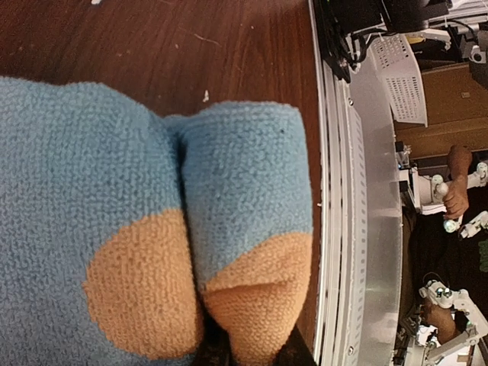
The horizontal and vertical correction to target the towel located at (127, 202) is 0.029m to the left and 0.061m up.
